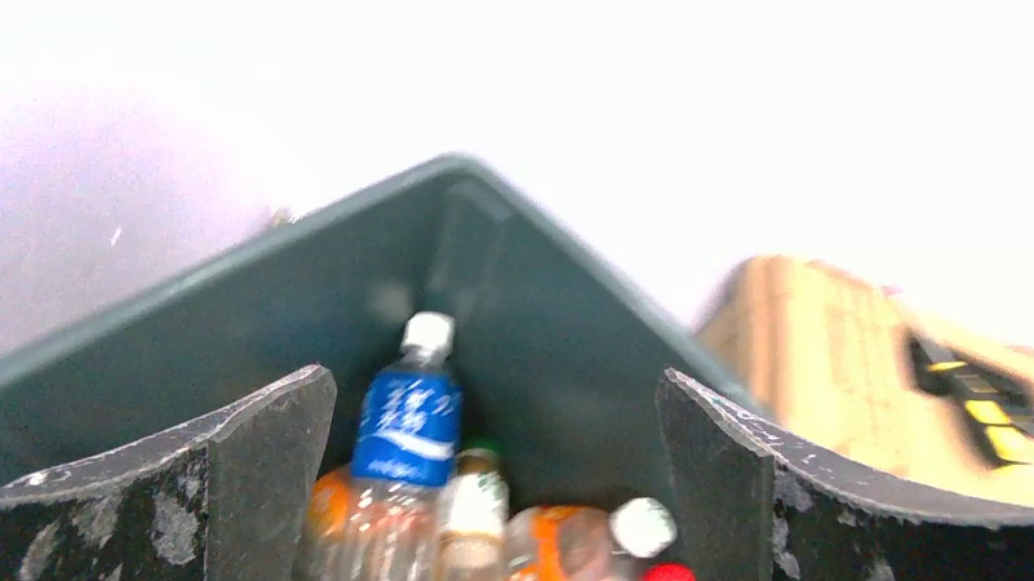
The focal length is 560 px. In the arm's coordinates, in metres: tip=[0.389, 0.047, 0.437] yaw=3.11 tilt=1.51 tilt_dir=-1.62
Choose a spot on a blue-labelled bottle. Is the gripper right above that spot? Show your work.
Blue-labelled bottle: at (405, 426)
Spot straight below the gripper: (391, 563)
Offset right in the picture: about -0.005 m, after correcting for the viewing angle (in raw pixels, the point is right of the landing spot)
Offset up in the picture: about 0.073 m
Picture right, in the arm's axes = (cos(yaw), sin(yaw)) = (cos(3.11), sin(3.11)) = (-1.000, 0.032)
Picture up, in the arm's axes = (-sin(yaw), cos(yaw)) = (-0.032, -1.000)
Move = offset right * picture right + offset up * picture up = -0.005 * (-1.000, 0.032) + 0.073 * (-0.032, -1.000) = (0.003, -0.073) m
Target = tip + move = (0.389, 0.047) + (0.003, -0.073) = (0.392, -0.026) m
Distance to move = sqrt(0.003^2 + (-0.073)^2) = 0.073 m
Lined up (within 0.02 m)? 0.073 >= 0.02, so no
